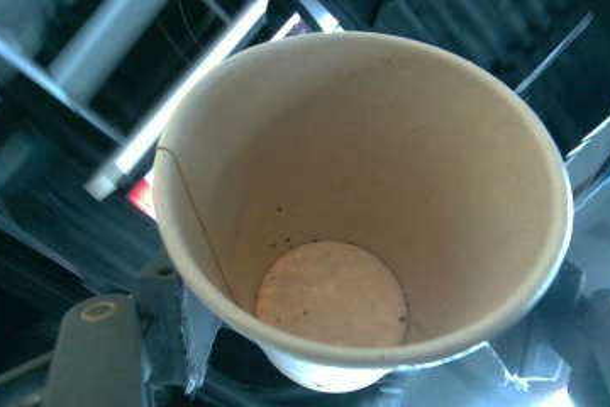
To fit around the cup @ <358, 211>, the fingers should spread 6.9 cm.
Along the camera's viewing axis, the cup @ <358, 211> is 13.6 cm out.
